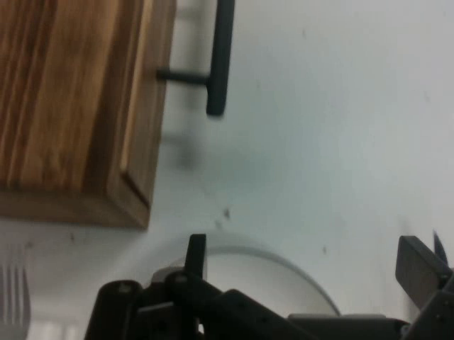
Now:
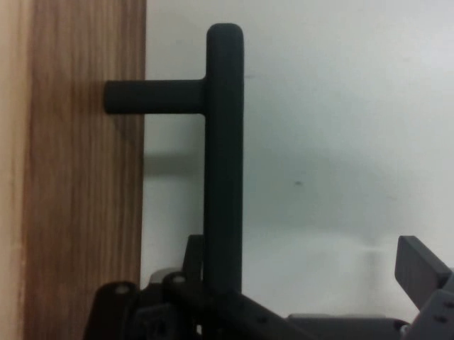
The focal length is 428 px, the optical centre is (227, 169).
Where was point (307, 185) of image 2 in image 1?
[309, 38]
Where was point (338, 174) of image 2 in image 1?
[325, 34]
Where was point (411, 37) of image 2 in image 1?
out of view
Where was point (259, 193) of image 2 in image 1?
[283, 39]
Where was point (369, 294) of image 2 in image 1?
[339, 91]
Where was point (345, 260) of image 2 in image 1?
[327, 75]
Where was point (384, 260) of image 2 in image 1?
[347, 76]
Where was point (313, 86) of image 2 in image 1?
out of view
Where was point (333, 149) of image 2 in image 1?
[323, 22]
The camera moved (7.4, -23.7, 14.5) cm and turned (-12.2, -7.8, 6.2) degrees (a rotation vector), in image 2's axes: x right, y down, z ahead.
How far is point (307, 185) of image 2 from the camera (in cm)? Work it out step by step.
In image 1: (309, 38)
Lens distortion: small
Without the rotation = (309, 38) rotated by (12.2, 7.8, -6.2) degrees = (361, -91)
Disparity in y = -91 - 185 = -276 px
Pixels from centre = -91 - 169 = -260 px
Depth = (focal length * move down - pixels from centre * move ahead) / disparity = (428 * (-23.7) - (-260) * 14.5) / (-276) = (-10143.6 - (-3770)) / (-276) = -6373.6 / (-276) = 23.1 cm
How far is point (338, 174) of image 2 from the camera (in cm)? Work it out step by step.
In image 1: (325, 34)
Lens distortion: small
Without the rotation = (325, 34) rotated by (12.2, 7.8, -6.2) degrees = (379, -99)
Disparity in y = -99 - 174 = -273 px
Pixels from centre = -99 - 169 = -268 px
Depth = (focal length * move down - pixels from centre * move ahead) / disparity = (428 * (-23.7) - (-268) * 14.5) / (-273) = (-10143.6 - (-3886)) / (-273) = -6257.6 / (-273) = 22.9 cm
